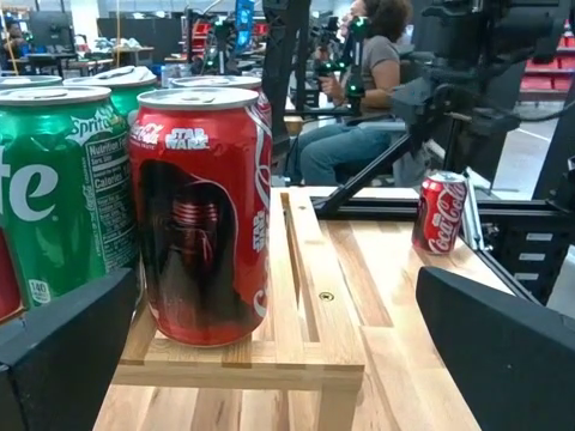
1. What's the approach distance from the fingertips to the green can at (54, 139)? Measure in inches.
2.4 in from the fingertips.
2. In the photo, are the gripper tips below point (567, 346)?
No.
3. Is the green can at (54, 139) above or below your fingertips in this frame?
In the frame, the green can at (54, 139) is above the fingertips.
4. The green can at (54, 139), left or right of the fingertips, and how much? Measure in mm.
I'd say 88 mm left.
